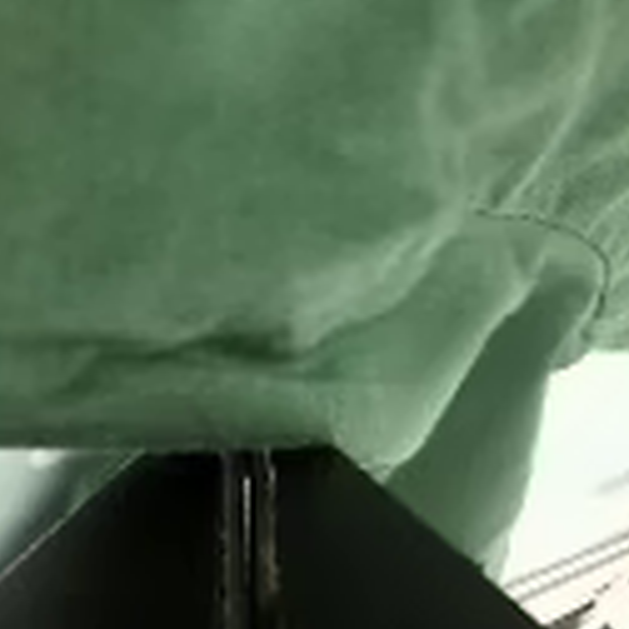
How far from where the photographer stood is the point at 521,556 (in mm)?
462

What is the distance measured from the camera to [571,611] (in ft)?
1.923

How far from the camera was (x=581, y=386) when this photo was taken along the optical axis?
1.134 feet

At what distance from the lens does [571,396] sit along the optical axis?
347mm
